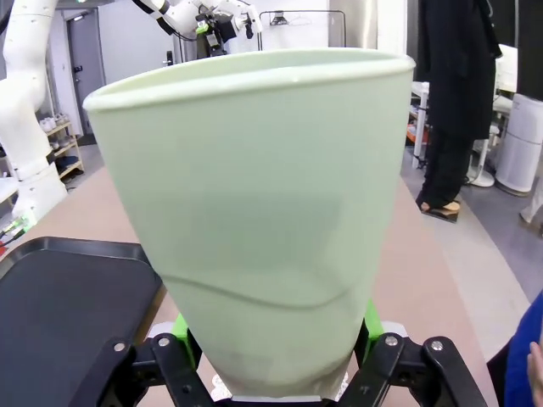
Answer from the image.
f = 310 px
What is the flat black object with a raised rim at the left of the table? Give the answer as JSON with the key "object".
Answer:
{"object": "tray"}
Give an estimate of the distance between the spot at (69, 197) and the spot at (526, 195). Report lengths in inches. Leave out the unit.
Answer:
121.4
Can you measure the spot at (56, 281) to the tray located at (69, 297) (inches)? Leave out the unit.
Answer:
1.5
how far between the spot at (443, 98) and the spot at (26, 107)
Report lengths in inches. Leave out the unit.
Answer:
75.3
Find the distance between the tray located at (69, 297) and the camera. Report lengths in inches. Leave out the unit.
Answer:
10.2
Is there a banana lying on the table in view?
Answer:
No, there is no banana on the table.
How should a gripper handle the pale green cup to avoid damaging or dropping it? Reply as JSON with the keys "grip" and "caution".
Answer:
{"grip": "Hold it by opposite sides with gentle, even pressure", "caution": "Keep it upright and avoid squeezing too hard, since it tapers and could slip or crack"}
